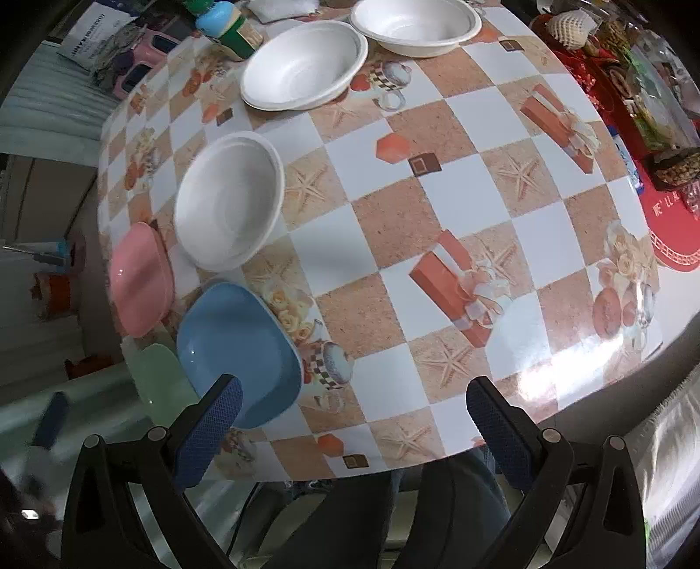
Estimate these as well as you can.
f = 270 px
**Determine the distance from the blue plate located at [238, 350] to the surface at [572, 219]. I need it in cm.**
35.1 cm.

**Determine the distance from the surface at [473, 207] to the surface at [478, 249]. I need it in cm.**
3.6 cm.

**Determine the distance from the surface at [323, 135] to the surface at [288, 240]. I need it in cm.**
10.6 cm.

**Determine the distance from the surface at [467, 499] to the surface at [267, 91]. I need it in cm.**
51.2 cm.

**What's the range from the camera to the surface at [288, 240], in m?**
0.240 m.

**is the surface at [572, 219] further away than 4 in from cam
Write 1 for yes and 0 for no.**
1

